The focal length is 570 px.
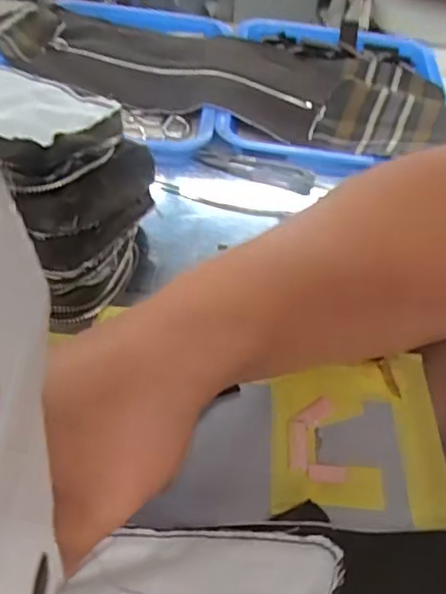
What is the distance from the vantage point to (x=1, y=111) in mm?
368

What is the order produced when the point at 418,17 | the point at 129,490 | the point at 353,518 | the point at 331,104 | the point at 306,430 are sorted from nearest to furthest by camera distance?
the point at 129,490, the point at 353,518, the point at 306,430, the point at 331,104, the point at 418,17

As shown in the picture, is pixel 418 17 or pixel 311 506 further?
pixel 418 17

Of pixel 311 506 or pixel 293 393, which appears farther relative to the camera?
pixel 293 393

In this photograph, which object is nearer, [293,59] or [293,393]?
[293,393]

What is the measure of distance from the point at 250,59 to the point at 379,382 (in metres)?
0.414

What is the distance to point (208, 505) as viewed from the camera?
0.896ft

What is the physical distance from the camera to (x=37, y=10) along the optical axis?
668 mm

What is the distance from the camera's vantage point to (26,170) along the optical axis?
0.323m

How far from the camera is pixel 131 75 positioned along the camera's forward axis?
2.019 feet

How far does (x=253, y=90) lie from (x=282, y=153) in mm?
104

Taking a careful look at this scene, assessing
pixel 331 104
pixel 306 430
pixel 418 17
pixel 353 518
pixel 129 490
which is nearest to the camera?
pixel 129 490

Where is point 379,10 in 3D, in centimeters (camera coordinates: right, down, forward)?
(48.3, -86.1, 187.0)

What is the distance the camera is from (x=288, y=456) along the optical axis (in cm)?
29.4

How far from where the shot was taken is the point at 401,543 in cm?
26.1

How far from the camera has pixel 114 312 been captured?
0.362m

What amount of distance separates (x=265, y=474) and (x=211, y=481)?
1.11 inches

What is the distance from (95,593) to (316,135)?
0.453 m

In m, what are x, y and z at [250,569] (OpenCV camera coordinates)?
(0.012, 0.117, 0.229)

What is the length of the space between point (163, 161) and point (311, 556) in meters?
0.363

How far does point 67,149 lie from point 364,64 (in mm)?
399

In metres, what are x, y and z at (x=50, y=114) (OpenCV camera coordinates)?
(-0.106, -0.110, 0.375)

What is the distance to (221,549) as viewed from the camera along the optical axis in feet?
0.770
